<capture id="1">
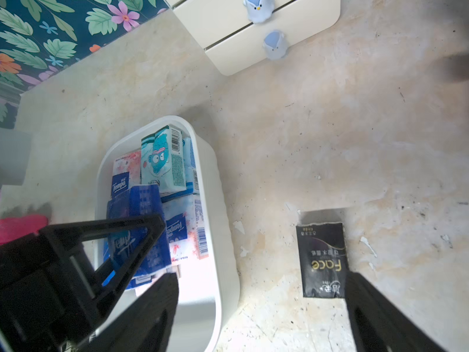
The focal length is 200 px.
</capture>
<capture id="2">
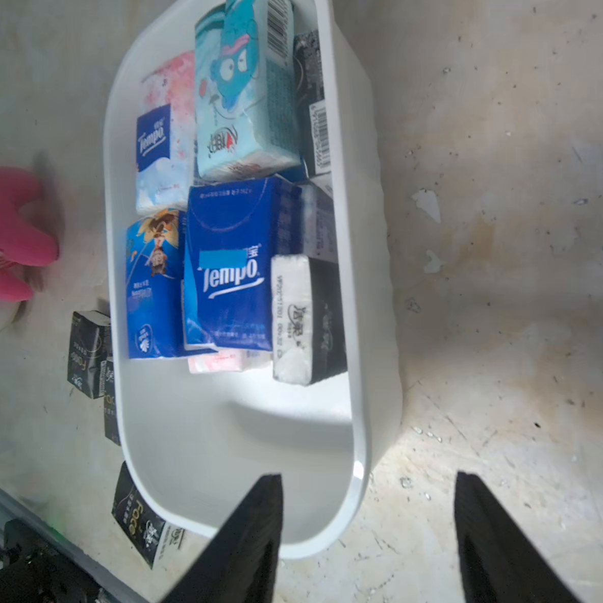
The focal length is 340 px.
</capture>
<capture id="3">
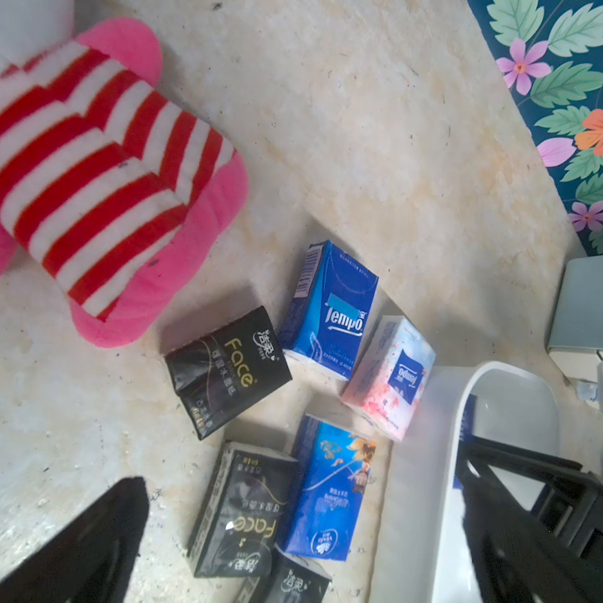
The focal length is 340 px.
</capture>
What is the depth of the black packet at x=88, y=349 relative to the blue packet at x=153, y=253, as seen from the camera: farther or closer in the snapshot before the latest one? farther
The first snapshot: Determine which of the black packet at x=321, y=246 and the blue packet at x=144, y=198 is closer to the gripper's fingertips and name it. the black packet
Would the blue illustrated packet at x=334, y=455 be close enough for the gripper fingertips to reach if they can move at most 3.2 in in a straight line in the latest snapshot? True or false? false
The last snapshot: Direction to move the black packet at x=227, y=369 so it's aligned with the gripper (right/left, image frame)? right
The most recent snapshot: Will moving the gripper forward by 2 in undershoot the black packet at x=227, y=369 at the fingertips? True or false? true
